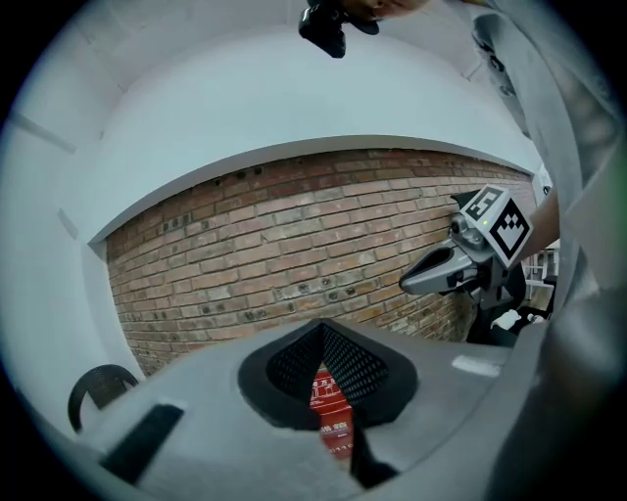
- the surface at (266, 300) depth from viewpoint: 0.554 metres
- camera-to-surface at (391, 194) distance: 0.606 metres
- measured depth of the surface at (296, 125): 0.427 metres
- the surface at (253, 158) z distance from camera: 0.461 metres
- est. distance the surface at (391, 194) to the surface at (296, 125): 0.487 metres
- more remote of the surface at (353, 328) and the surface at (252, 237): The surface at (252, 237)
